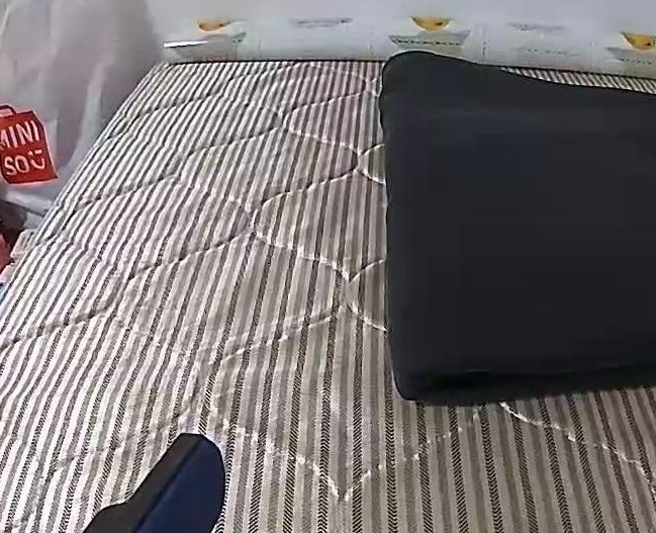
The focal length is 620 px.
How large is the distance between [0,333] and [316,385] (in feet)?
0.66

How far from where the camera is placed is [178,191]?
0.44 m

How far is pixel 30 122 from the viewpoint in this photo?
1.927 feet

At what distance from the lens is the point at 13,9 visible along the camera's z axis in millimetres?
517

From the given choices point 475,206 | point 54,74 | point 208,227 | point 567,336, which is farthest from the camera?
point 54,74

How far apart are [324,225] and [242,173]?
0.09 m

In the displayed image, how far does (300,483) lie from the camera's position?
0.26 meters

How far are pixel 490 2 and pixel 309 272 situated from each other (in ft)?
1.30

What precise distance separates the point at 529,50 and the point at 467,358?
442 mm

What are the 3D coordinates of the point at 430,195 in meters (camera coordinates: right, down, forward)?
(0.056, -0.039, 0.343)

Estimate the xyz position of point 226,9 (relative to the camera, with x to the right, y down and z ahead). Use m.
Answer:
(-0.118, -0.271, 0.624)

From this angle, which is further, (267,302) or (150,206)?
(150,206)

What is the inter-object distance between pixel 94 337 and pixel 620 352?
276 mm

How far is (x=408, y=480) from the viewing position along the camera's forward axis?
0.844 feet

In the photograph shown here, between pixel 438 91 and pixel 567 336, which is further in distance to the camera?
pixel 438 91

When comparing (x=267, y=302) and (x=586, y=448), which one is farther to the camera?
(x=267, y=302)

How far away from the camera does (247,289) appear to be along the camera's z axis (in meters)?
0.36

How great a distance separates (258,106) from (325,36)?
0.12 meters

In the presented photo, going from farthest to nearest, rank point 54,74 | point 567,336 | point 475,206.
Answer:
point 54,74 > point 475,206 > point 567,336

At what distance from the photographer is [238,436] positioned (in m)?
0.28

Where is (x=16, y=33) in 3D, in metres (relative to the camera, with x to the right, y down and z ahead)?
(-0.318, -0.220, 0.529)

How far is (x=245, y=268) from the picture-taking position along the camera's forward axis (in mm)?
374

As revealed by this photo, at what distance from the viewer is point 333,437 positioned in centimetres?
27.7
